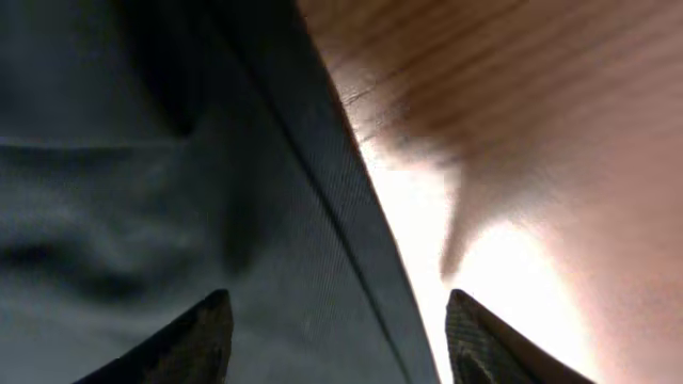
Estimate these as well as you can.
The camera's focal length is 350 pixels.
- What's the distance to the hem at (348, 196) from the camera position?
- Close to 8.3 centimeters.
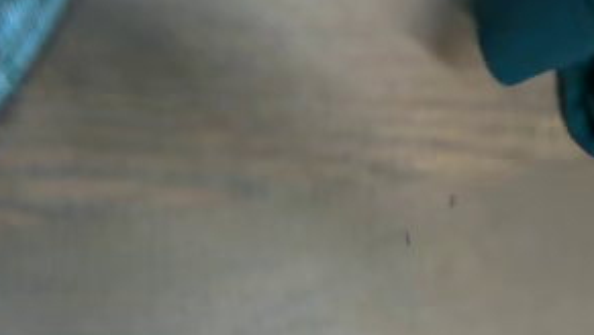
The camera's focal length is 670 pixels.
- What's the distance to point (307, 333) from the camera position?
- Close to 34.9 centimeters.
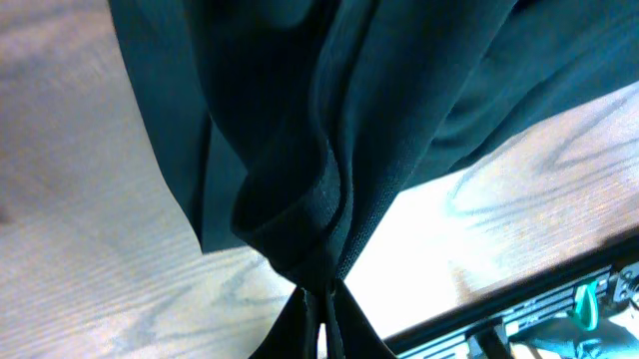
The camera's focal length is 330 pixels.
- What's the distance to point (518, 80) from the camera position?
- Close to 19.2 centimeters.
